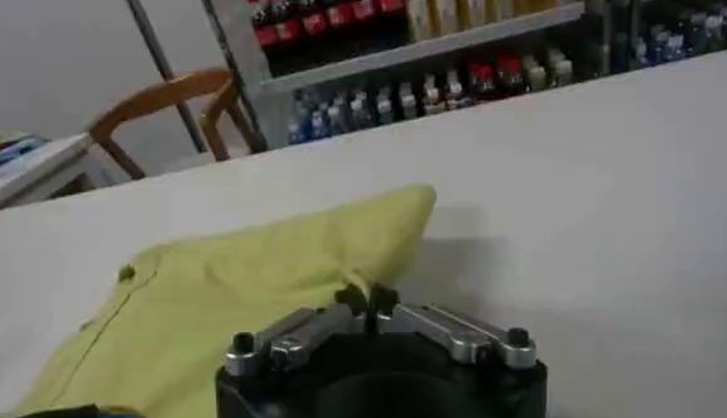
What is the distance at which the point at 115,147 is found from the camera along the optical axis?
58.13 inches

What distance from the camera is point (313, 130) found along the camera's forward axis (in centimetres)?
130.9

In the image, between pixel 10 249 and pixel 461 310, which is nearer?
pixel 461 310

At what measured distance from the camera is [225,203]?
44.9 centimetres

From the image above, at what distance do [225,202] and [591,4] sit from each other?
1026 mm

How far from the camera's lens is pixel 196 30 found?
1.747m

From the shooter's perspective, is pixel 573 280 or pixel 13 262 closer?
pixel 573 280

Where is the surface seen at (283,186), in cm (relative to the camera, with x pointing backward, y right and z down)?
(-44.7, -8.6, -2.4)

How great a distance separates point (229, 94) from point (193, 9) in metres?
0.658

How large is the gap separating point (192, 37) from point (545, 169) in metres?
1.811

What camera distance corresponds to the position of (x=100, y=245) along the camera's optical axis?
1.456 feet

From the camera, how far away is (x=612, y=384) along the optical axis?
0.185m

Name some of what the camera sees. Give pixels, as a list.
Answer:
- T-shirt (239,310)

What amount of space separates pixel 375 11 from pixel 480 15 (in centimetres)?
27.5

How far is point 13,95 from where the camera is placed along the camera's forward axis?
79.13 inches

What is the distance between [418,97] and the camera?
129.8cm

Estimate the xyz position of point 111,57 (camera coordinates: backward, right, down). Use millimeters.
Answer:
(-1852, -1139, -683)

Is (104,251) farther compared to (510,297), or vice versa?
(104,251)
